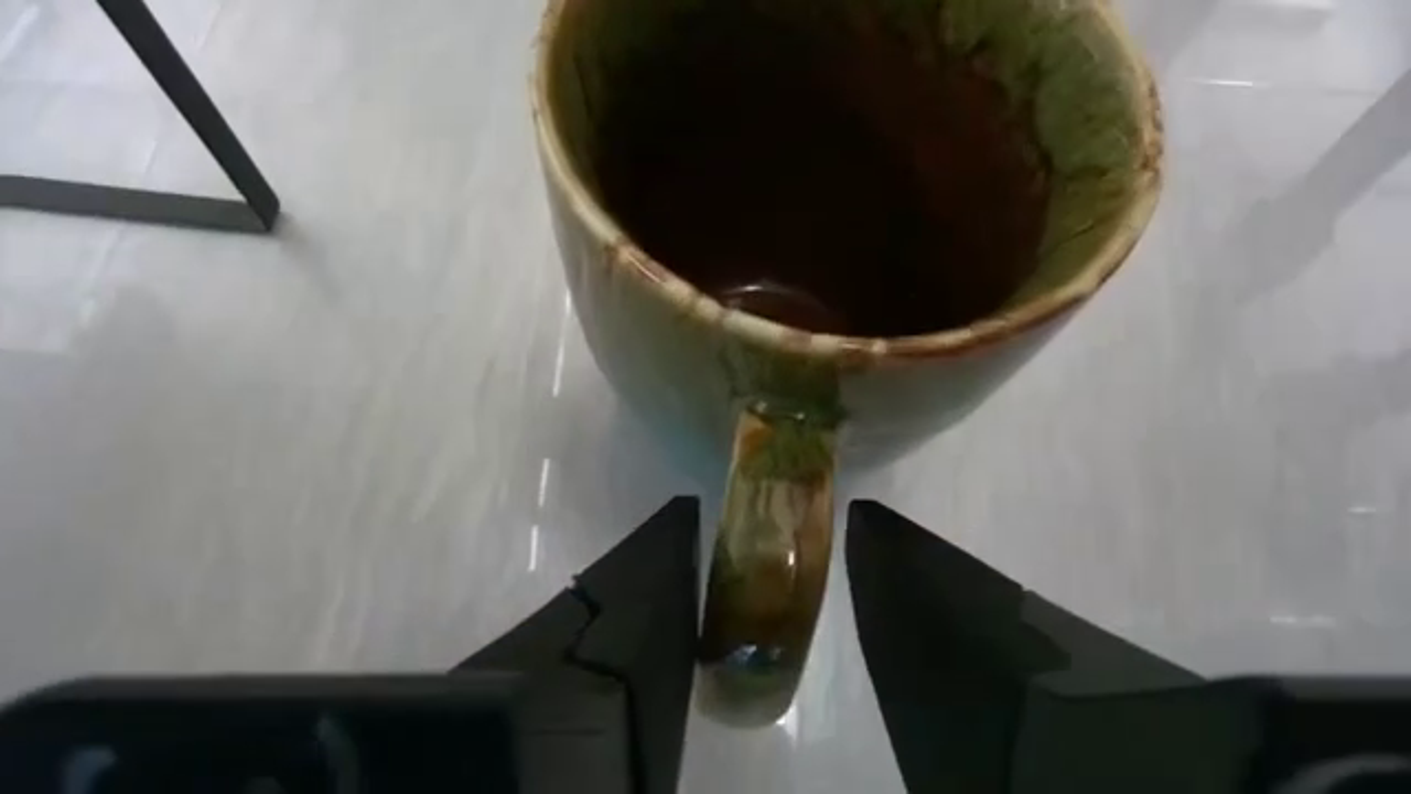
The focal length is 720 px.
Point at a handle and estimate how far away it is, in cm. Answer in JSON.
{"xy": [772, 554], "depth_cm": 9.9}
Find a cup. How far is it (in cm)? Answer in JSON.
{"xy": [805, 384], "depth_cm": 9.9}
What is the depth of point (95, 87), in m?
0.240
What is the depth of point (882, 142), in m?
0.157
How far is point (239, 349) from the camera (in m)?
0.205
